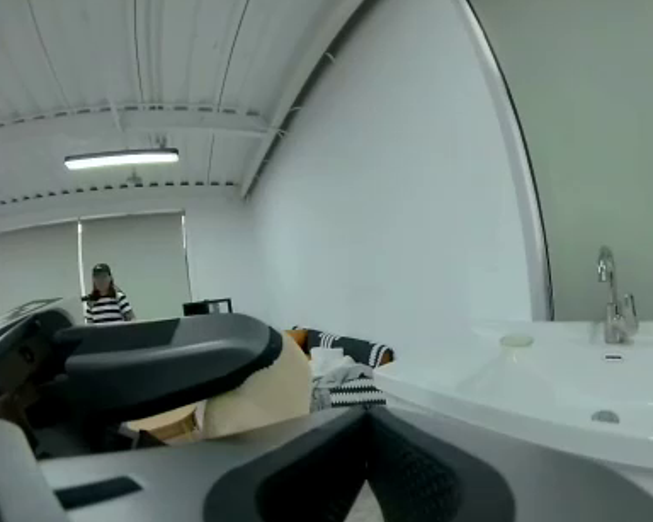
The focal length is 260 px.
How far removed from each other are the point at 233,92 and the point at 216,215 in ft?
7.00

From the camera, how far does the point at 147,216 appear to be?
3.55m

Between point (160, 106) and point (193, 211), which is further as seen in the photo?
point (193, 211)

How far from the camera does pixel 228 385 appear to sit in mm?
78

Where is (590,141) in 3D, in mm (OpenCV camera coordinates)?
(863, -429, 556)

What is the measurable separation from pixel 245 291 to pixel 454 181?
3581 millimetres

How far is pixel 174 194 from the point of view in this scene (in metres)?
3.72

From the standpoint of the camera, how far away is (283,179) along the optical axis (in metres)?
2.66

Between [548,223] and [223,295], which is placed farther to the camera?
[223,295]

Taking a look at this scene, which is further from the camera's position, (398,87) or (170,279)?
(170,279)

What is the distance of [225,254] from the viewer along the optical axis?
3.90m

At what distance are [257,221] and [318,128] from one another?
6.797ft

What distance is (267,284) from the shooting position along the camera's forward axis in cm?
352.7

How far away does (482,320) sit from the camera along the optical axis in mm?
836

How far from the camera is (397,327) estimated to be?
1276 mm

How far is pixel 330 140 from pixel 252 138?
1.61 meters

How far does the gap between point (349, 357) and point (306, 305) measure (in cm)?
98.2

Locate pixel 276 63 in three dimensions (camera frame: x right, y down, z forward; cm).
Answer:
(-46.3, -164.9, 190.1)

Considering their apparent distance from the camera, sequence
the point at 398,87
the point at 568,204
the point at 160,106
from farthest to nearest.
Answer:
the point at 160,106, the point at 398,87, the point at 568,204

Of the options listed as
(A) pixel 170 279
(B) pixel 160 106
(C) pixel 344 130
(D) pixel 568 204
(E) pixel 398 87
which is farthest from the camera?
(A) pixel 170 279

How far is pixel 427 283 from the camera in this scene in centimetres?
107.6

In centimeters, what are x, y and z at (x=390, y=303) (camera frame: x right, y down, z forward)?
(33.4, 22.4, 131.1)

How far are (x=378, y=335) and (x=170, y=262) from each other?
3.44 m
